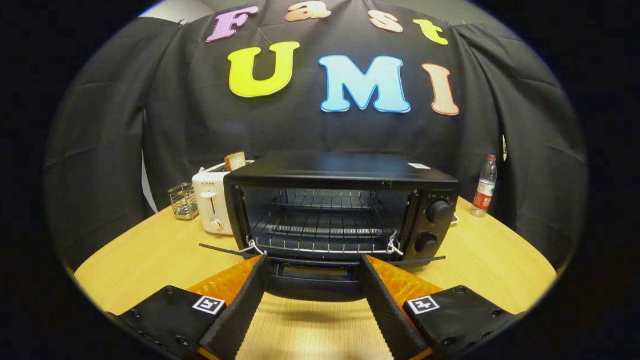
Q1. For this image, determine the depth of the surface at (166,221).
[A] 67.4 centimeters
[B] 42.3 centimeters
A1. [B]

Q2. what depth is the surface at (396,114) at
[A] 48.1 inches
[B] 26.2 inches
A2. [B]

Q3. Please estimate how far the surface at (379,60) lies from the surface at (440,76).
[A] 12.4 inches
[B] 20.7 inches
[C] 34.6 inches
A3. [A]

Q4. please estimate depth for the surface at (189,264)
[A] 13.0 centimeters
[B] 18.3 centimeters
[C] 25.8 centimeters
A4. [C]

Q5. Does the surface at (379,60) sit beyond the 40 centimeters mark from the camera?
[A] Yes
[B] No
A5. [A]

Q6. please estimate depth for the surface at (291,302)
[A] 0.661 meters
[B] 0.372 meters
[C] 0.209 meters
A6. [C]

